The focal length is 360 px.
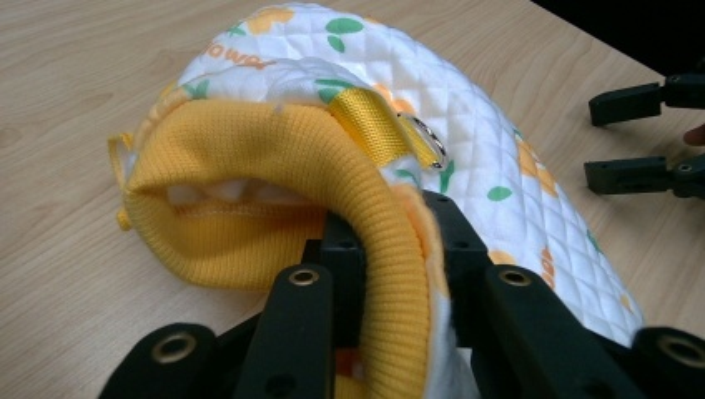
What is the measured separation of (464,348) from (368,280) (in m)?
0.03

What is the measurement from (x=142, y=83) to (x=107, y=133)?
0.04 m

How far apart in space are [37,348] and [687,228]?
0.36 m

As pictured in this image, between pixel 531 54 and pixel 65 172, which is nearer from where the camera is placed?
pixel 65 172

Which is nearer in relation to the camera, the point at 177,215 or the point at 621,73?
the point at 177,215

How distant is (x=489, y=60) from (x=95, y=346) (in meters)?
0.32

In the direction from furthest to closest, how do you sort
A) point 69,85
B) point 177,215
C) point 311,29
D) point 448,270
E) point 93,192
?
point 69,85 → point 93,192 → point 311,29 → point 177,215 → point 448,270

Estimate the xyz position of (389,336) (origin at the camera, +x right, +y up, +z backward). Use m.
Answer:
(0.007, -0.026, -0.068)

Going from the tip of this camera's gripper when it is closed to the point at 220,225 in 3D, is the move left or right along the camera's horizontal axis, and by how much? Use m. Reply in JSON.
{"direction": "left", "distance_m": 0.045}

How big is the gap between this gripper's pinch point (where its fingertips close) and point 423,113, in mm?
42

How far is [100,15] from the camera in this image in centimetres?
26.7

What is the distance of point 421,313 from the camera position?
0.07 meters

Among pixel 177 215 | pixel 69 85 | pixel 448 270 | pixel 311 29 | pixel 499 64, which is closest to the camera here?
pixel 448 270

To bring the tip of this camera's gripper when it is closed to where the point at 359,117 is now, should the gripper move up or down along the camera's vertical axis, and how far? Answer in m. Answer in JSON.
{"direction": "up", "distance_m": 0.027}

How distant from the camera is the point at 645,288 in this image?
203 millimetres

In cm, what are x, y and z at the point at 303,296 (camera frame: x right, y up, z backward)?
(-0.9, -1.7, -6.3)

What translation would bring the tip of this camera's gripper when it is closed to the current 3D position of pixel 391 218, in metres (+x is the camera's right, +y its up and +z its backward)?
(-0.002, 0.004, 0.040)

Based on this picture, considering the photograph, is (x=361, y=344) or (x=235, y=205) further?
(x=235, y=205)

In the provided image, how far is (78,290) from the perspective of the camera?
6.54 inches

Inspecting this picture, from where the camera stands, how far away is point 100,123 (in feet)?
0.71

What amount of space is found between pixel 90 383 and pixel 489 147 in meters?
0.18

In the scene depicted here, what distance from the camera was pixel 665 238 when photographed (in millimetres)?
224

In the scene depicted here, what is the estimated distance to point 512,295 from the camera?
0.210 ft

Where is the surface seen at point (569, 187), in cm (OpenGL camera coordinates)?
(14.2, 0.8, -23.5)

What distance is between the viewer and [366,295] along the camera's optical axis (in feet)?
0.25

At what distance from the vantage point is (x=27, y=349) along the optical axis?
0.15m

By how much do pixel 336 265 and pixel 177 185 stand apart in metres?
0.04
